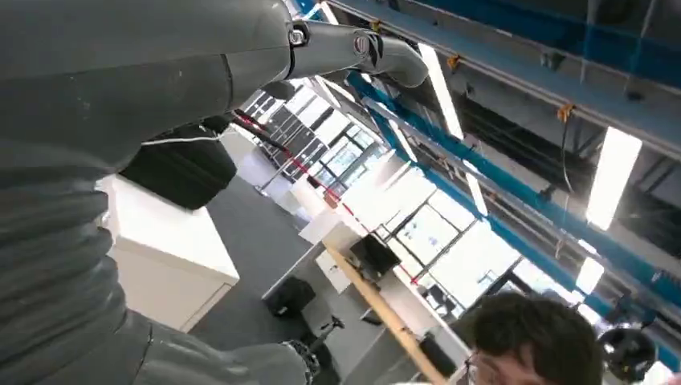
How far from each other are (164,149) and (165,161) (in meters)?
0.020

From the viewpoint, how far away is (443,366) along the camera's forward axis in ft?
8.128

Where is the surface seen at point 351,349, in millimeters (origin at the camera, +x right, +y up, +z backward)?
(101, -1302, -2930)

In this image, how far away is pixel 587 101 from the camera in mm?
2281

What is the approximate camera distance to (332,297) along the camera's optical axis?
10.458 ft

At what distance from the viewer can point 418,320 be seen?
9.592ft

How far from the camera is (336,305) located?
3133 millimetres

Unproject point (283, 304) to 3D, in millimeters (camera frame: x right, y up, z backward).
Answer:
(-500, -989, -3145)

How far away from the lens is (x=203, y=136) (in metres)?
0.590

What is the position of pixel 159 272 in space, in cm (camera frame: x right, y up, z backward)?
(-24.1, -10.4, -46.6)

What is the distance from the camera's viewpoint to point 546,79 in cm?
249.4

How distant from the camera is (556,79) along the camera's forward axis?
8.078ft

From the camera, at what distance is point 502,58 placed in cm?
275.7
